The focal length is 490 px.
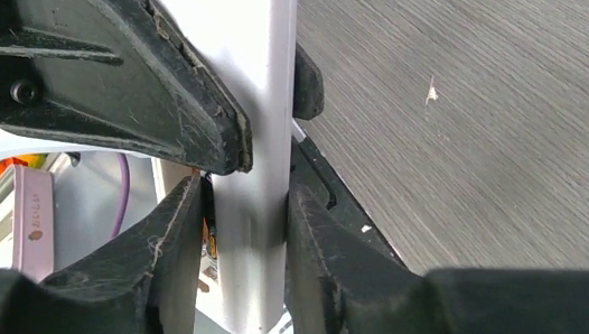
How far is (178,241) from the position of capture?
0.321 ft

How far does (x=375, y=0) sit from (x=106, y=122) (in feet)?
1.174

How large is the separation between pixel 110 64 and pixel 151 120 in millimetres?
17

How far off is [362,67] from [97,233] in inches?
15.66

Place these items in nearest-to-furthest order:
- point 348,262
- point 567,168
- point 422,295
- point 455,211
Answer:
1. point 422,295
2. point 348,262
3. point 567,168
4. point 455,211

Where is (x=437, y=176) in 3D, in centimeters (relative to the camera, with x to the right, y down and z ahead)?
(10.3, 0.6, 36.2)

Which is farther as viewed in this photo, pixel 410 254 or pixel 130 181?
pixel 130 181

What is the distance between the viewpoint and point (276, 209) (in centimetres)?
13.1

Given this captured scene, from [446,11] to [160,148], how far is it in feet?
1.098

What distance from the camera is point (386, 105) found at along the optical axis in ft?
1.315

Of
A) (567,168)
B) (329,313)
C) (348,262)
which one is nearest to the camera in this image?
(329,313)

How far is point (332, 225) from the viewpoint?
108mm

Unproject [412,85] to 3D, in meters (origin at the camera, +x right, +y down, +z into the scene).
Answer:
(0.093, -0.065, 0.391)

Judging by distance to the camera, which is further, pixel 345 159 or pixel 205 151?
pixel 345 159

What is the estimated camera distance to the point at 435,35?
38.9 centimetres

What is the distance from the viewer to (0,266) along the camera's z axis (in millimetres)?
670

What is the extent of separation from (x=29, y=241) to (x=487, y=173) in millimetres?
579

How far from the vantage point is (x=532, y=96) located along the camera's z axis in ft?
1.100

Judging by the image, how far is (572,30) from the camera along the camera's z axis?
329 mm

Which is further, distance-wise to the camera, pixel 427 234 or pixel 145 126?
pixel 427 234

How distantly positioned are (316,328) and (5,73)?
110mm

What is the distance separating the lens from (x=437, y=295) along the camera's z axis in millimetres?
36

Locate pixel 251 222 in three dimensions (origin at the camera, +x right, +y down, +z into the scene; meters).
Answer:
(-0.012, 0.015, 0.131)
